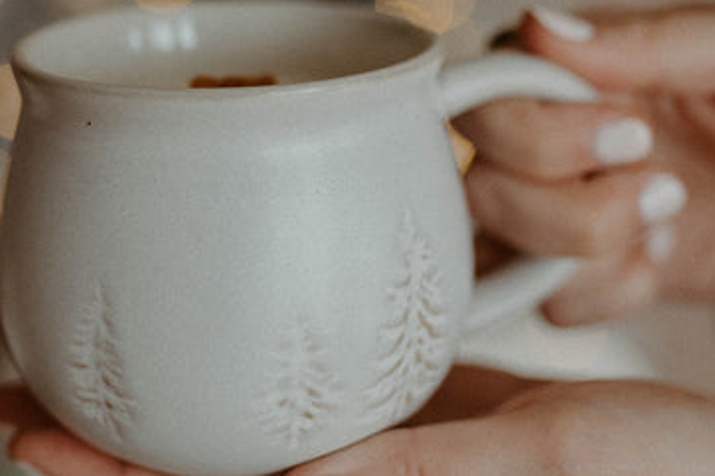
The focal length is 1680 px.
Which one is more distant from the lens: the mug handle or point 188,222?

The mug handle.

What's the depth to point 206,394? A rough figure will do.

309 mm.

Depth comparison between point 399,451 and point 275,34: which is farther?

Point 275,34.

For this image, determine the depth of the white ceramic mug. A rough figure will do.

305 mm.

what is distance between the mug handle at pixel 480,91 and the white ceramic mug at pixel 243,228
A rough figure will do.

71 mm.

